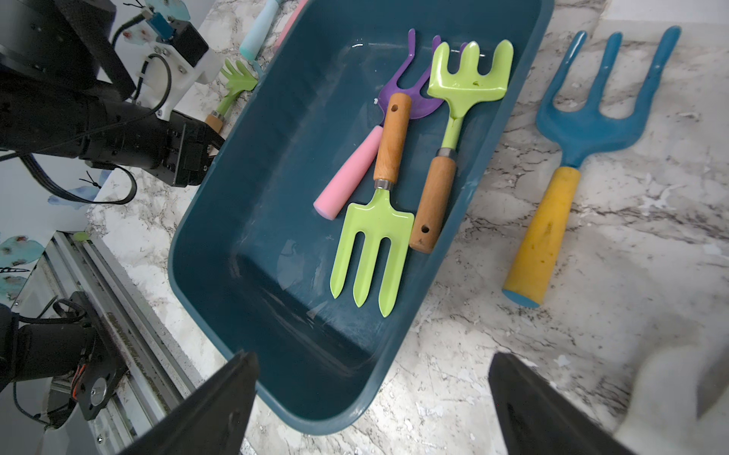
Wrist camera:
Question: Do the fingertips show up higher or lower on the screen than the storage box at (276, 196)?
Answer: The fingertips are lower in the picture.

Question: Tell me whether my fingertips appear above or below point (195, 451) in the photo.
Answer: The fingertips appear above point (195, 451) in the photo.

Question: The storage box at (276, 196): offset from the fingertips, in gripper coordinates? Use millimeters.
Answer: Measured from the fingertips in the gripper's own frame, the storage box at (276, 196) lies 110 millimeters to the left, 20 millimeters down and 226 millimeters forward.

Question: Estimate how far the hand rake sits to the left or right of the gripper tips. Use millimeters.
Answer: Measured left/right from the fingertips, the hand rake sits 55 millimeters to the right.

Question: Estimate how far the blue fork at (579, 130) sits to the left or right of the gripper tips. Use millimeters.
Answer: Measured left/right from the fingertips, the blue fork at (579, 130) sits 166 millimeters to the right.

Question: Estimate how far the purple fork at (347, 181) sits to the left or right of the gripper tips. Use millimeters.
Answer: Measured left/right from the fingertips, the purple fork at (347, 181) sits 19 millimeters to the left.

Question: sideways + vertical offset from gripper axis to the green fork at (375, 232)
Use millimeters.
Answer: To center the green fork at (375, 232) on the tool axis, the gripper moves 7 millimeters to the right and 20 millimeters down.

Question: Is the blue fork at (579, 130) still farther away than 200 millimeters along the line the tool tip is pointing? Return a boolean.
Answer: false

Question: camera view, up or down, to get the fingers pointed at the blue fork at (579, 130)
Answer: In the gripper's camera frame, the direction toward the blue fork at (579, 130) is up.

